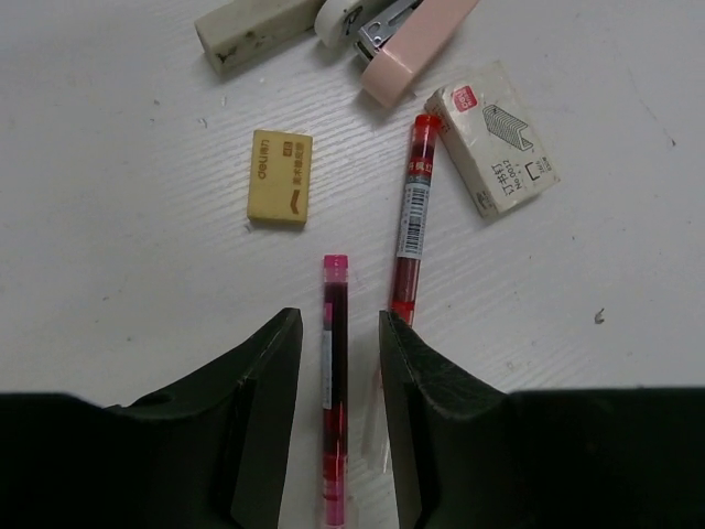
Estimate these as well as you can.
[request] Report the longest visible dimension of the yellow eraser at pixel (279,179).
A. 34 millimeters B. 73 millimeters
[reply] A
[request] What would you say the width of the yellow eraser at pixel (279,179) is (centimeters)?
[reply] 2.1 centimeters
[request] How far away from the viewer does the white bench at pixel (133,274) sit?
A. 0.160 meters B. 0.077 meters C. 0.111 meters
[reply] A
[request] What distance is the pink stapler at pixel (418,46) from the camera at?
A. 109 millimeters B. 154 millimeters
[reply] B
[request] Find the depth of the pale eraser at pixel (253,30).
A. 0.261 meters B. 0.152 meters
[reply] B
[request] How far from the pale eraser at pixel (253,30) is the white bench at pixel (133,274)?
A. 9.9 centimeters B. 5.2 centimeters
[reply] A
